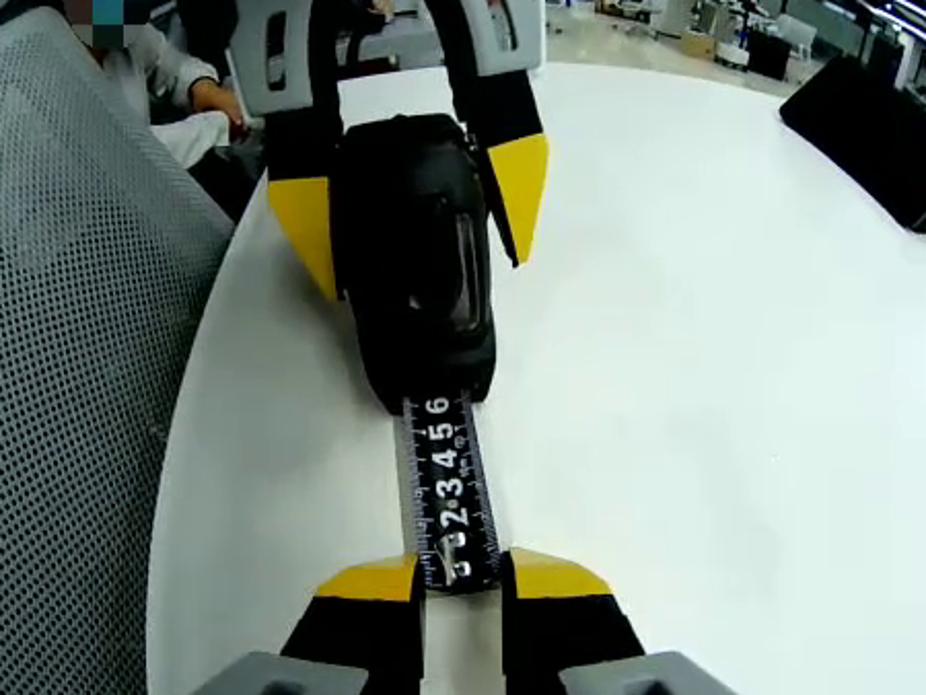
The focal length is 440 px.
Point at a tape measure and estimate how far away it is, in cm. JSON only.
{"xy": [459, 554], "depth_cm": 11.7}
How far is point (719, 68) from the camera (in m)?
2.890
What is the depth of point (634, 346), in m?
0.172
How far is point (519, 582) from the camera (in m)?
0.088
